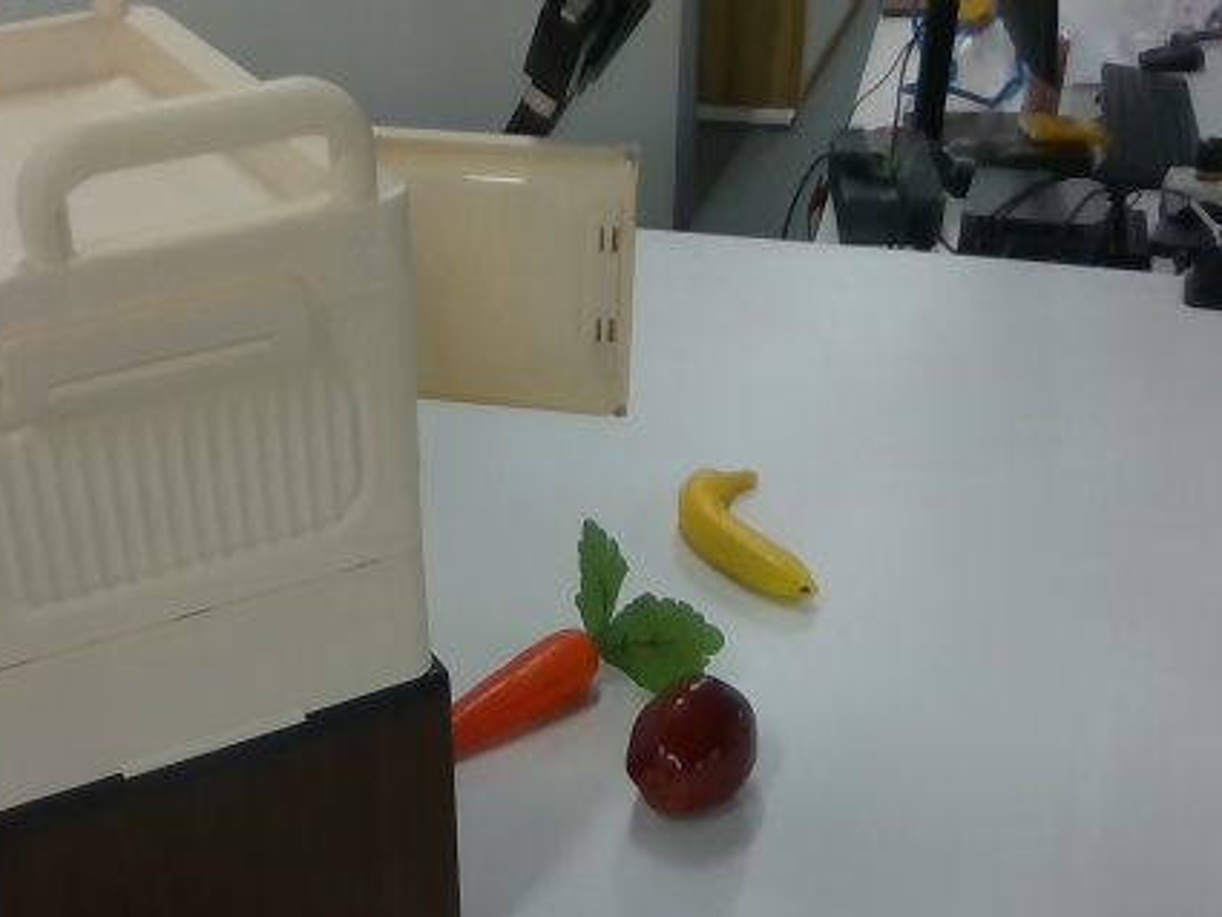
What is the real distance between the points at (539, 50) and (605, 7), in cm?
4.0
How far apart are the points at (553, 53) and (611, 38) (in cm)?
3.7
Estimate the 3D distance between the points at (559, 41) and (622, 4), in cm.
4.4
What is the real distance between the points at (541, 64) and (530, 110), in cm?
3.4
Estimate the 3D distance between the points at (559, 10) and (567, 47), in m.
0.020
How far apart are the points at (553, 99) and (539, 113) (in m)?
0.012
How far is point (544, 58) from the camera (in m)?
0.923
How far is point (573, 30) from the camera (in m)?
0.877
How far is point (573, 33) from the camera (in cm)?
87.7
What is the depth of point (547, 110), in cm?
94.9
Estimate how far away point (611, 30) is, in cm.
91.3
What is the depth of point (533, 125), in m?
0.955
